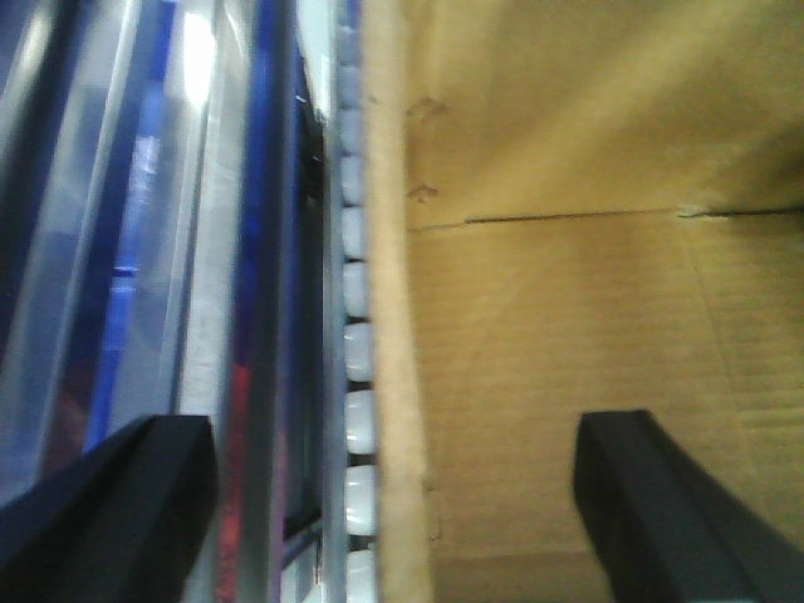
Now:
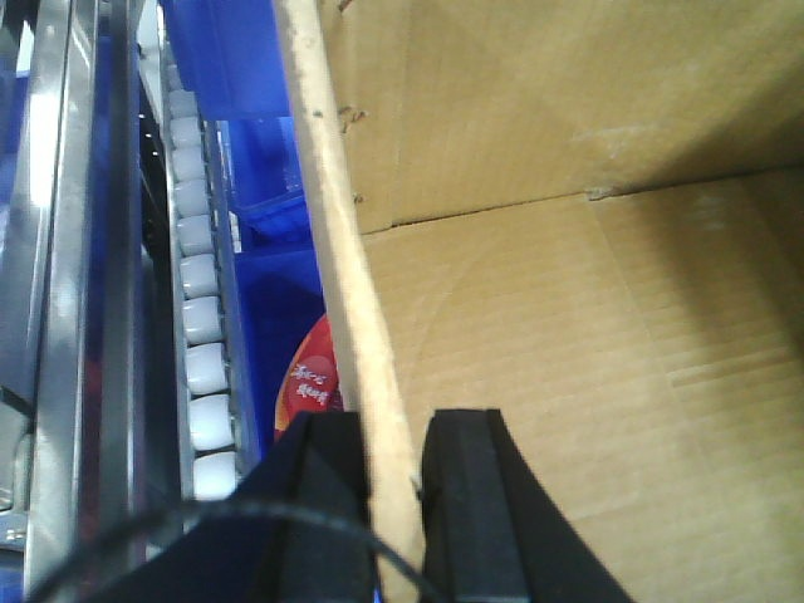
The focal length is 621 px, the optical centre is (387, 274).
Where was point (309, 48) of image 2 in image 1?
moved
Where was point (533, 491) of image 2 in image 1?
on the gripper
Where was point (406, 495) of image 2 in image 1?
moved
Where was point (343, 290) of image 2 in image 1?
moved
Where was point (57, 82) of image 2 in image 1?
[196, 15]
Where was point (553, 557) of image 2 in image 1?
on the gripper
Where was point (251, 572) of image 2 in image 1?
on the gripper
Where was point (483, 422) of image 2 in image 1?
on the gripper
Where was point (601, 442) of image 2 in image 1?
out of view
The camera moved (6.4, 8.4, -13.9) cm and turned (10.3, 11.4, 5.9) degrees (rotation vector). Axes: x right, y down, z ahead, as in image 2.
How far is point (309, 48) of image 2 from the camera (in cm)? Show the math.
In image 1: it moved, so can't triangulate
Depth ≈ 13.1 cm
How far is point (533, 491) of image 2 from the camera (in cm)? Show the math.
In image 1: it moves with the camera, so can't triangulate
Depth ≈ 8.8 cm
